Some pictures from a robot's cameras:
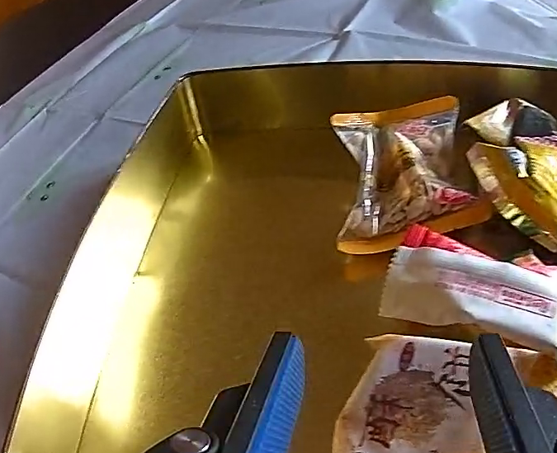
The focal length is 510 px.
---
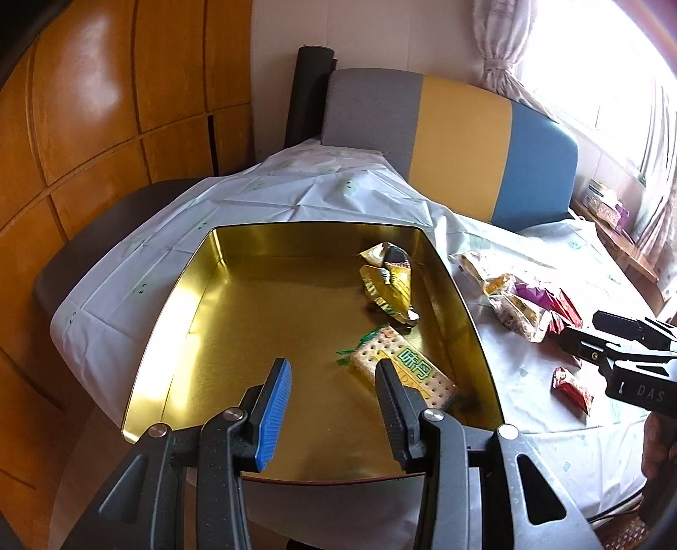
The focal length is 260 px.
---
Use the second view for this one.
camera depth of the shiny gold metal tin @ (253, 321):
10.3 inches.
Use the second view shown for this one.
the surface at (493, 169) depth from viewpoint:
30.7 inches.
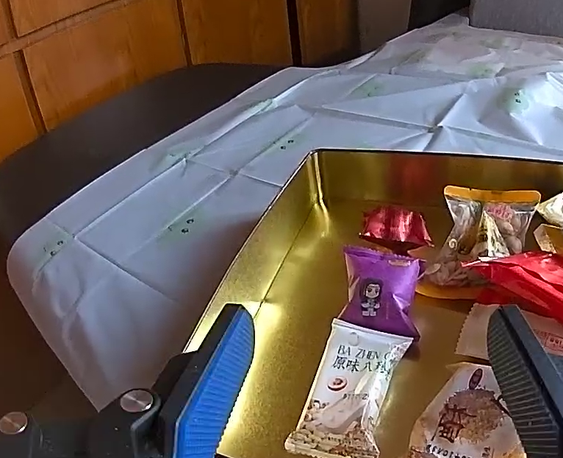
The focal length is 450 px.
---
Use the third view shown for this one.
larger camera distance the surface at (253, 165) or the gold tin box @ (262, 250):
The surface at (253, 165).
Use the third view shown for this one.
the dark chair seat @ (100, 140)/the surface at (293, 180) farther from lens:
The dark chair seat @ (100, 140).
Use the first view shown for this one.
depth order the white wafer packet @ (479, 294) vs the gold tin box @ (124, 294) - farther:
The gold tin box.
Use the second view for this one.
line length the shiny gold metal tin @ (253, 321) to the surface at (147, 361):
4.7 inches.
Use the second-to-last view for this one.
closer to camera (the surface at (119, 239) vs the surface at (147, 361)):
The surface at (147, 361).
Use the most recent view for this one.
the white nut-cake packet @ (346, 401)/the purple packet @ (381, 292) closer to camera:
The white nut-cake packet.
